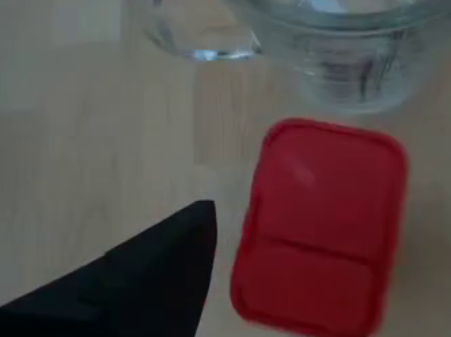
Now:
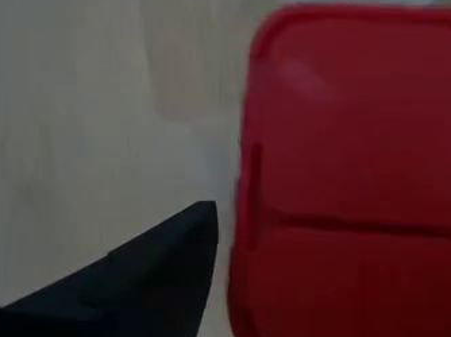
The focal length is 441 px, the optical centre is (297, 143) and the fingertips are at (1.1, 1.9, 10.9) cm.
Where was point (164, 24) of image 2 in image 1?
[208, 106]
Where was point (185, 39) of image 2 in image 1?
[221, 117]
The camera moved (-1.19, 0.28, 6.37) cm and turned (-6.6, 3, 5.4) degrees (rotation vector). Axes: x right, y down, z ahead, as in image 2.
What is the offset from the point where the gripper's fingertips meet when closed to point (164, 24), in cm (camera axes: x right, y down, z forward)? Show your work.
Same point in image 1: (208, 106)
Lens distortion: small
Corrected for the turn = (208, 106) rotated by (6.6, -3, -5.4) degrees = (176, 63)
Disparity in y = 63 - 24 = 39 px
Pixels from centre = 63 - 143 = -80 px
Depth = (focal length * move down - pixels from centre * move ahead) / disparity = (441 * 0.28 - (-80) * 6.37) / 39 = (123.48 - (-509.6)) / 39 = 633.08 / 39 = 16.2 cm
Right of the camera = (x - centre x) * depth / focal length = (164 - 297) * 16.2 / 441 = -4.9 cm
Down from the camera = (y - centre y) * depth / focal length = (24 - 143) * 16.2 / 441 = -4.4 cm
Offset = (right, down, depth) - fingertips = (-4.9, -4.4, 16.2) - (1.1, 1.9, 10.9) = (-6.0, -6.3, 5.3) cm
Between the fingers? no
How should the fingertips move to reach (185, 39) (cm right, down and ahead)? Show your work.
Same point in image 1: (221, 117)
Lens distortion: small
Corrected for the turn = (221, 117) rotated by (6.6, -3, -5.4) degrees = (191, 74)
Disparity in y = 74 - 39 = 35 px
Pixels from centre = 74 - 143 = -69 px
Depth = (focal length * move down - pixels from centre * move ahead) / disparity = (441 * 0.28 - (-69) * 6.37) / 35 = (123.48 - (-439.53)) / 35 = 563.01 / 35 = 16.1 cm
Right of the camera = (x - centre x) * depth / focal length = (185 - 297) * 16.1 / 441 = -4.1 cm
Down from the camera = (y - centre y) * depth / focal length = (39 - 143) * 16.1 / 441 = -3.8 cm
Offset = (right, down, depth) - fingertips = (-4.1, -3.8, 16.1) - (1.1, 1.9, 10.9) = (-5.2, -5.7, 5.2) cm
Between the fingers? no
